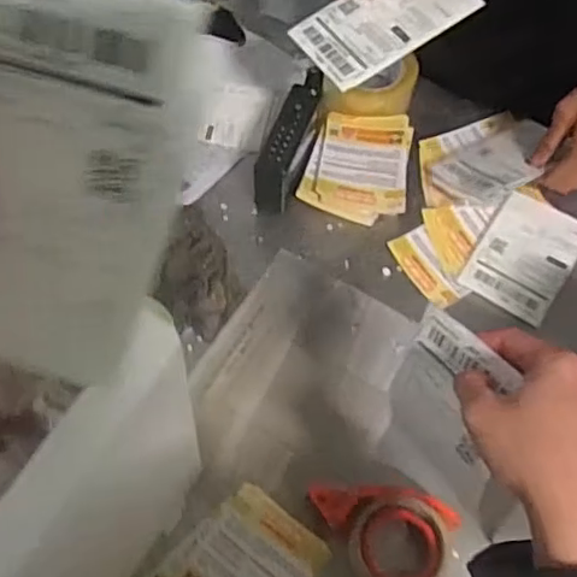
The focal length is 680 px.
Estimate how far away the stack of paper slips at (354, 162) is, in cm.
84.8
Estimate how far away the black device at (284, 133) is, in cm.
81.7
